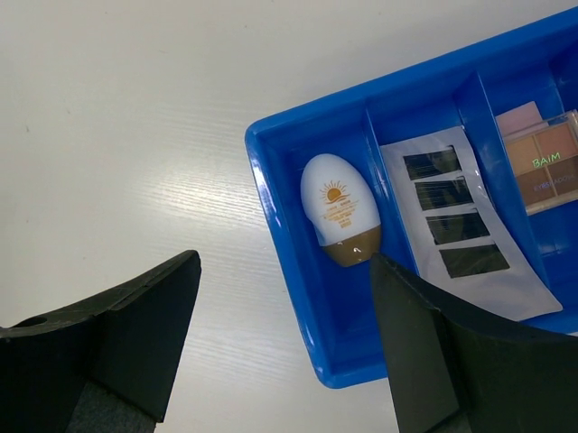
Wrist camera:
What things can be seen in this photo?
A blue divided tray holding a white and brown egg-shaped bottle, a pale packet with dark rectangles and a makeup palette, on a light surface with two black gripper fingers at the edge.
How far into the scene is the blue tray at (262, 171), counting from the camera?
25.3 cm
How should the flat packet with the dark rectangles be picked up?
Pinch it gently by an edge, without creasing it.
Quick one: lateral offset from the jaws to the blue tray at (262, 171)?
Left 2.0 cm
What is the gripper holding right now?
Nothing; it looks empty.
